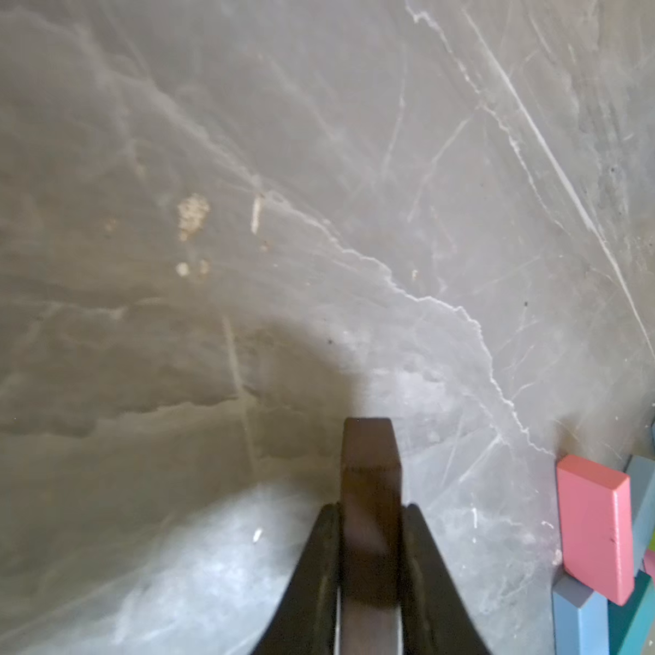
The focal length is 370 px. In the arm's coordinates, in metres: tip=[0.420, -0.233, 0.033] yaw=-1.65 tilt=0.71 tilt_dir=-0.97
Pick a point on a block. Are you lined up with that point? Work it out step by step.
Block: at (369, 471)
Where the gripper would land if lowered vertically: (364, 523)
Gap right in the image ≈ -0.005 m
Gap up in the image ≈ 0.019 m
Image right, in the arm's axes = (cos(yaw), sin(yaw)) = (cos(-1.65), sin(-1.65)) = (-0.079, -0.997)
Image up, in the arm's axes = (-sin(yaw), cos(yaw)) = (0.997, -0.079)
Move = gap right × image right + gap up × image up = -0.005 × (-0.079, -0.997) + 0.019 × (0.997, -0.079) = (0.019, 0.003) m
Target = tip + move = (0.420, -0.233) + (0.019, 0.003) = (0.439, -0.230) m
Distance to move = √(0.019² + 0.003²) = 0.019 m
Lined up (within 0.02 m)? 0.019 < 0.02, so yes
